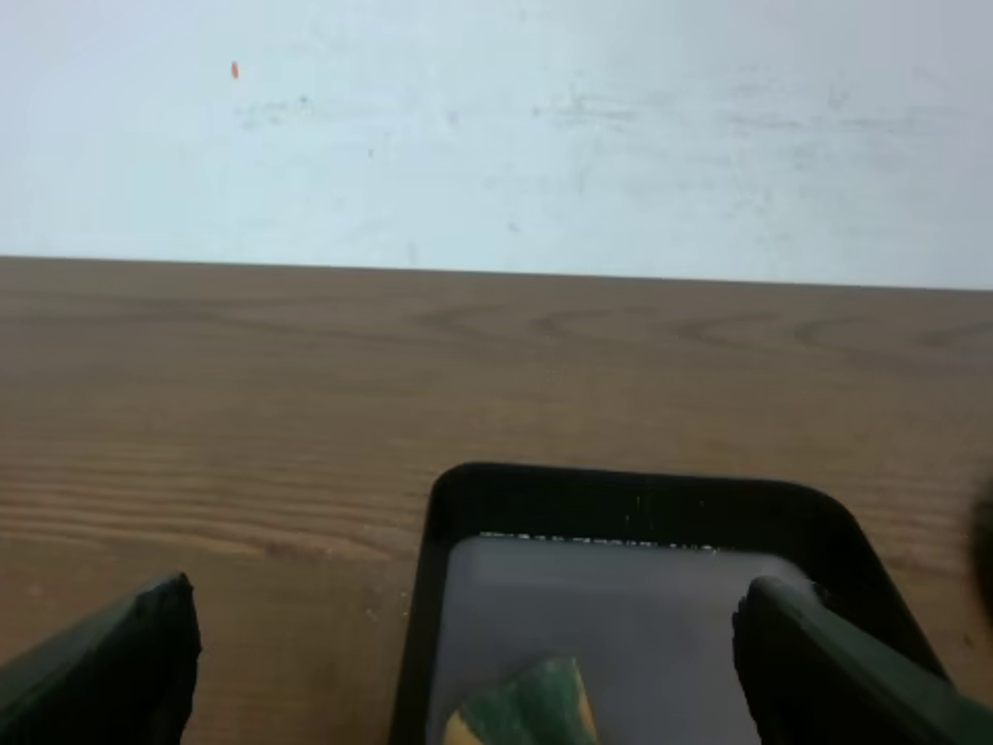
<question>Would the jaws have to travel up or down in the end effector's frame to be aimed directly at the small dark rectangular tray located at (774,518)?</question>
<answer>down</answer>
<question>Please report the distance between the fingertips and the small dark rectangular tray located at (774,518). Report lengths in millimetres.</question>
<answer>262</answer>
